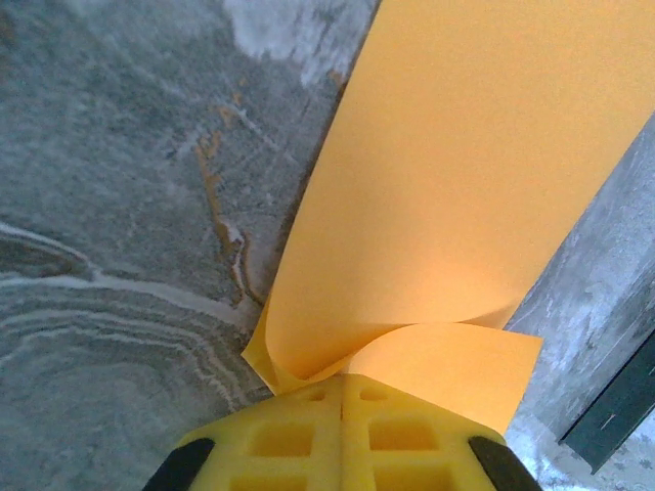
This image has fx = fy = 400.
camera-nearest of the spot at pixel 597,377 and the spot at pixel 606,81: The spot at pixel 606,81
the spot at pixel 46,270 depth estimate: 0.04 meters
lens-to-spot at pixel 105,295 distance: 0.05 meters
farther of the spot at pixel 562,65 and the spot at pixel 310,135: The spot at pixel 562,65
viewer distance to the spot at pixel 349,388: 0.08 meters
